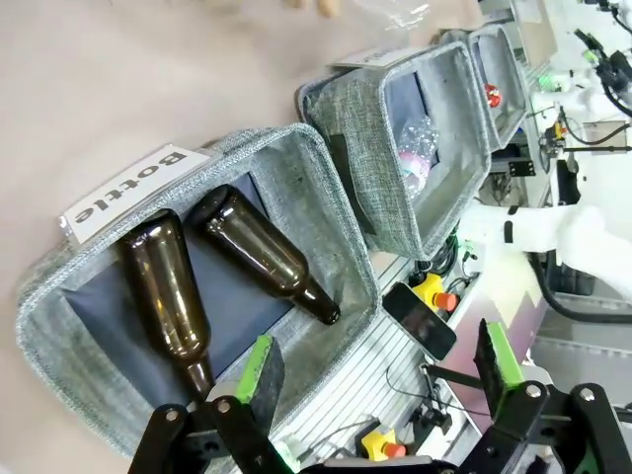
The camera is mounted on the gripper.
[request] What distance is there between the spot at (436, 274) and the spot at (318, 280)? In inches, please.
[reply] 20.2
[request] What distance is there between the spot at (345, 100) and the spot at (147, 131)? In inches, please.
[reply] 7.5
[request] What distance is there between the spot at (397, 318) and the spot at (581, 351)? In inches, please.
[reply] 87.3
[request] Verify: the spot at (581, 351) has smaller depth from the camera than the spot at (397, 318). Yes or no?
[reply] no
